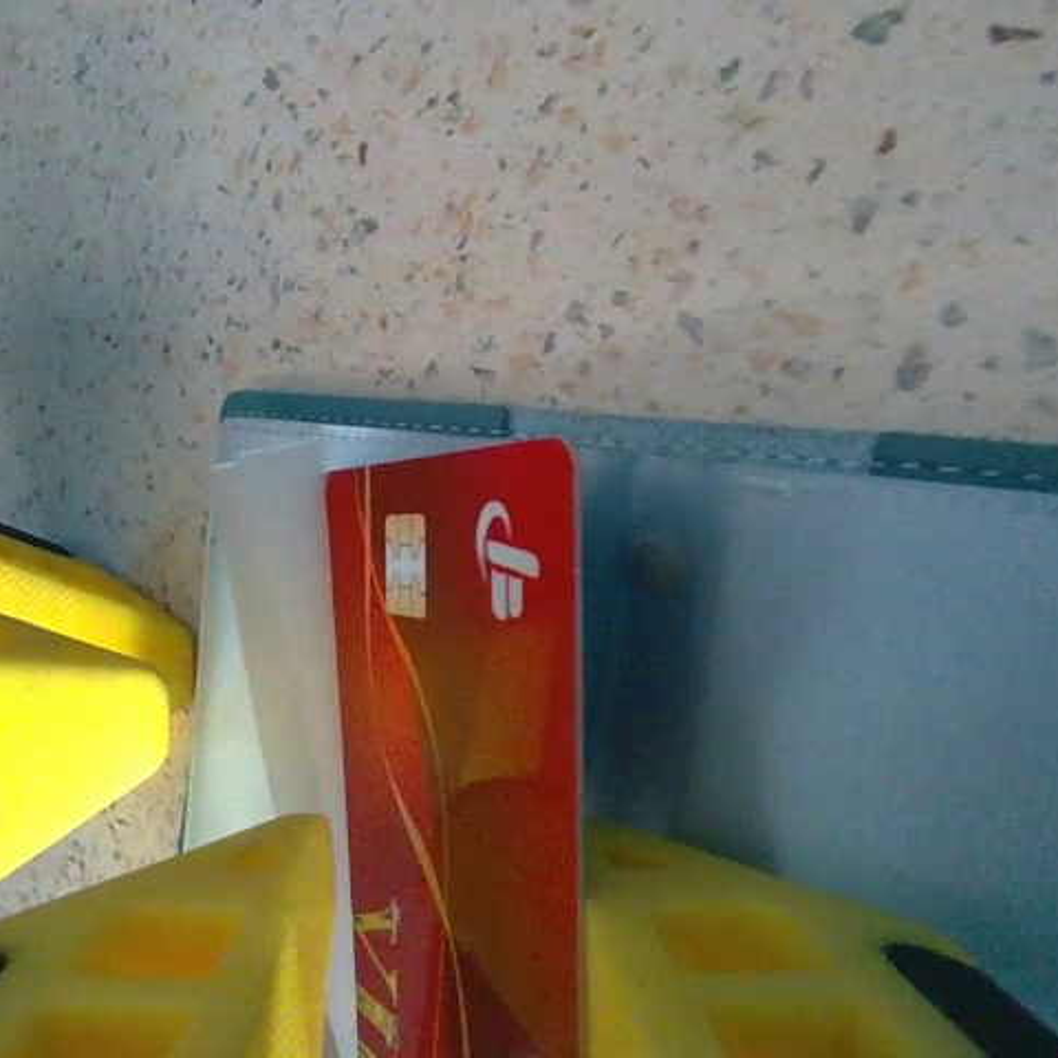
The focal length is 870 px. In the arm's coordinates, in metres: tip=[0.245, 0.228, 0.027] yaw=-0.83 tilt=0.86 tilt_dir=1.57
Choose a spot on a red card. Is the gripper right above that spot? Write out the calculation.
Red card: at (455, 640)
Spot straight below the gripper: (437, 858)
Offset right in the image ~ 0.009 m
Offset up in the image ~ 0.024 m
Image right, in the arm's axes = (cos(yaw), sin(yaw)) = (cos(-0.83), sin(-0.83)) = (0.675, -0.738)
Image up, in the arm's axes = (-sin(yaw), cos(yaw)) = (0.738, 0.675)
Move = offset right * image right + offset up * image up = 0.009 * (0.675, -0.738) + 0.024 * (0.738, 0.675) = (0.024, 0.010) m
Target = tip + move = (0.245, 0.228) + (0.024, 0.010) = (0.269, 0.238) m
Distance to move = sqrt(0.024**2 + 0.010**2) = 0.026 m
Lined up (within 0.02 m)? 0.026 >= 0.02, so no
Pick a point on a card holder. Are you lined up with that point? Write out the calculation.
Card holder: at (862, 664)
Spot straight below the gripper: (437, 858)
Offset right in the image ~ 0.039 m
Offset up in the image ~ 0.022 m
Image right, in the arm's axes = (cos(yaw), sin(yaw)) = (cos(-0.83), sin(-0.83)) = (0.675, -0.738)
Image up, in the arm's axes = (-sin(yaw), cos(yaw)) = (0.738, 0.675)
Move = offset right * image right + offset up * image up = 0.039 * (0.675, -0.738) + 0.022 * (0.738, 0.675) = (0.043, -0.014) m
Target = tip + move = (0.245, 0.228) + (0.043, -0.014) = (0.288, 0.214) m
Distance to move = sqrt(0.043**2 + (-0.014)**2) = 0.045 m
Lined up (within 0.02 m)? 0.045 >= 0.02, so no
